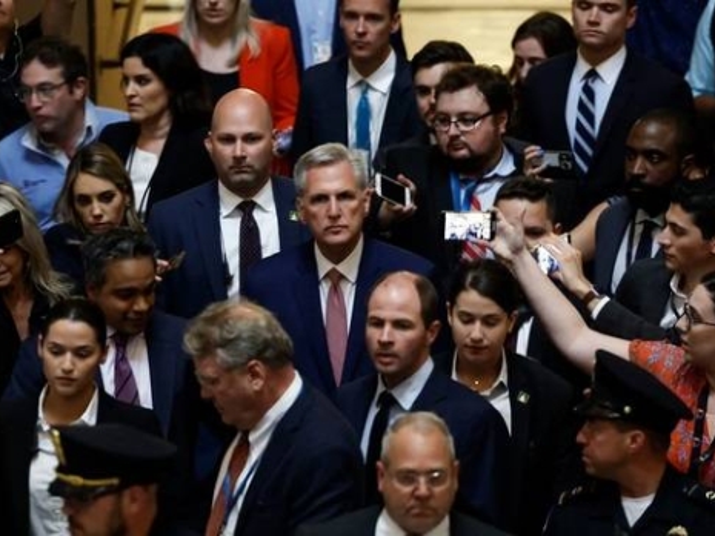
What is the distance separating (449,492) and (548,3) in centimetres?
1230

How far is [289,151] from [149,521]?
8.11 metres

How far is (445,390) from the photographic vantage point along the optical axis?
52.3ft

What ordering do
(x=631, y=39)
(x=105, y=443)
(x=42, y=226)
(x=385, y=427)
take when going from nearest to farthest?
(x=105, y=443)
(x=385, y=427)
(x=42, y=226)
(x=631, y=39)

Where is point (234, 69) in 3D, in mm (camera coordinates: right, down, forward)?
(-557, -899, 21581)

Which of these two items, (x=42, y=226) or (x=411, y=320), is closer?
(x=411, y=320)

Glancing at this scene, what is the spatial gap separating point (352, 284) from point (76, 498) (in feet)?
15.0

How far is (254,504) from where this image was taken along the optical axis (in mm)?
14947

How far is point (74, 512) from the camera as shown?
13.3 metres

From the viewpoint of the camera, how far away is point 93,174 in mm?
18708

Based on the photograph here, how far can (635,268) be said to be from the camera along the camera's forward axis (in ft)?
59.7

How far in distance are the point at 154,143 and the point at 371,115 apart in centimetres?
134

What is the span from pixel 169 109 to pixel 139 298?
10.6 feet

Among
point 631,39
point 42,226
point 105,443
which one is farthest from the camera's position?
point 631,39

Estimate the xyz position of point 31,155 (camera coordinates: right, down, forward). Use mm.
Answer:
(-1387, -478, 20272)

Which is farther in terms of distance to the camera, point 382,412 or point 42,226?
point 42,226

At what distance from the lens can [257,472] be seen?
1497 cm

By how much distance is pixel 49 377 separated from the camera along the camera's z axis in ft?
52.9

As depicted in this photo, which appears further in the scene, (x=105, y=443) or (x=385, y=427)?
(x=385, y=427)

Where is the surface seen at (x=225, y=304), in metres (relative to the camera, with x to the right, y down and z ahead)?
(-0.43, 0.12, 15.53)

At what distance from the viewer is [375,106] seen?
21265mm

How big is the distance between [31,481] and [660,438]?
2.32 m

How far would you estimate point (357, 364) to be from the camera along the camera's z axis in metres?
17.5
